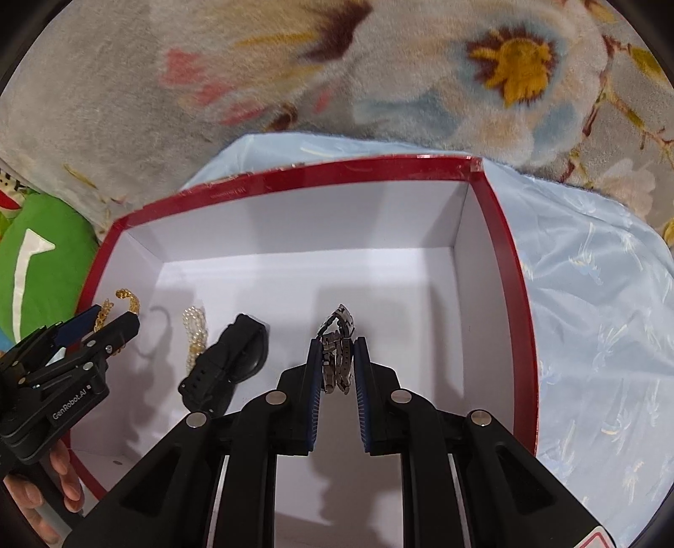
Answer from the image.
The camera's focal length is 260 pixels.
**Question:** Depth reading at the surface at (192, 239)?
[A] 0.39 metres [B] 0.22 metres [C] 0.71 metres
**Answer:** B

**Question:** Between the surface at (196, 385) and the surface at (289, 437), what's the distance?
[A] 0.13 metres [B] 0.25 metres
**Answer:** A

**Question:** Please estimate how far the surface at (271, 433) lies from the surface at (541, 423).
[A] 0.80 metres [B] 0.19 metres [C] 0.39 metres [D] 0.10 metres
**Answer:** B

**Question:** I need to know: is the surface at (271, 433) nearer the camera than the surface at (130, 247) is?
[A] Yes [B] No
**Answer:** A

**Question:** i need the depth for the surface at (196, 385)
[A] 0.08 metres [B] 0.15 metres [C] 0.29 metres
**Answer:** B

